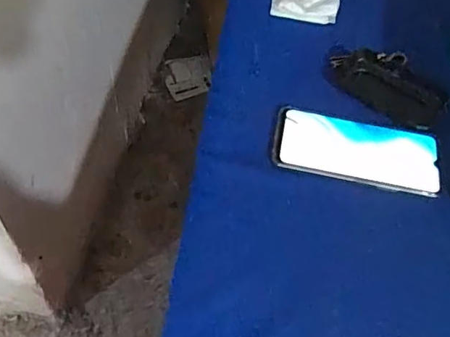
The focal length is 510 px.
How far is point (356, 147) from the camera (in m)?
0.51
